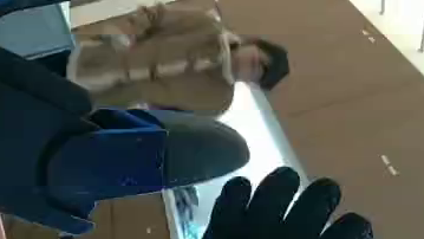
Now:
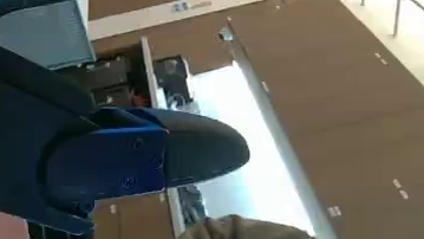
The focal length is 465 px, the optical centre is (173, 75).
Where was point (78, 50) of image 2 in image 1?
[58, 38]
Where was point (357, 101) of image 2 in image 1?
[345, 79]
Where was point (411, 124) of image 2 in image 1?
[399, 101]
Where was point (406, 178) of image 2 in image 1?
[394, 155]
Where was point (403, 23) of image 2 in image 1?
out of view
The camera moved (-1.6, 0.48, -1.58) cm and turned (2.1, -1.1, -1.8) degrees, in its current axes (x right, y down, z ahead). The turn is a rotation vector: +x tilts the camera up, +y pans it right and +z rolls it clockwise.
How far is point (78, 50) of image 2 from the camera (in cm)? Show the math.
Match in image 1: (58, 38)
Lens distortion: small
With the camera's turn undone = (58, 38) rotated by (-2.1, 1.1, 1.8) degrees = (69, 52)
Shift in x = 69 - 78 = -9 px, too small to triangulate
Estimated depth ≈ 108.0 cm
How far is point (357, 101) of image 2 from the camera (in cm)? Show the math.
Match in image 1: (345, 79)
Lens distortion: small
With the camera's turn undone = (345, 79) rotated by (-2.1, 1.1, 1.8) degrees = (355, 102)
Shift in x = 355 - 357 = -2 px, too small to triangulate
Estimated depth ≈ 281.1 cm
